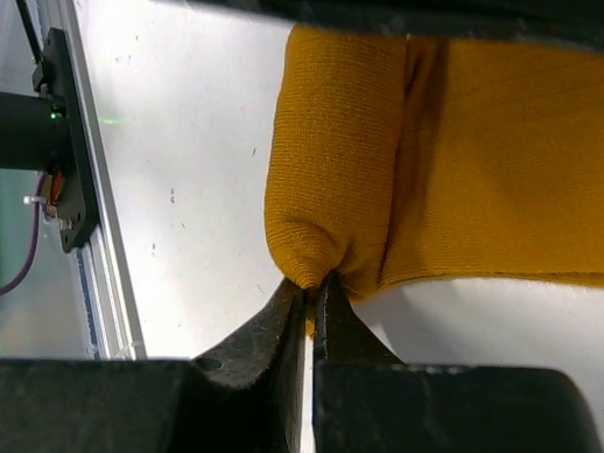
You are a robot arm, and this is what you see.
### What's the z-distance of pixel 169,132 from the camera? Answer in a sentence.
I'd say 27.5 cm.

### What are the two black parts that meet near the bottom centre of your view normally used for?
They are normally used for grasping and holding objects.

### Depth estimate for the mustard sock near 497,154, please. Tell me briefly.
Depth: 11.9 cm.

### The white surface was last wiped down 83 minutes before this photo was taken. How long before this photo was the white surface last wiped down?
It was last wiped down 83 minutes before the photo.

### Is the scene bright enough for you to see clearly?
Yes, the scene is well lit and most of it can be seen clearly.

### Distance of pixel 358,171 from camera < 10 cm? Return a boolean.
false

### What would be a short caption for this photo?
Gripper pinching mustard-coloured fabric

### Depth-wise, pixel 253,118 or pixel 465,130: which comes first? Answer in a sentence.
That's pixel 465,130.

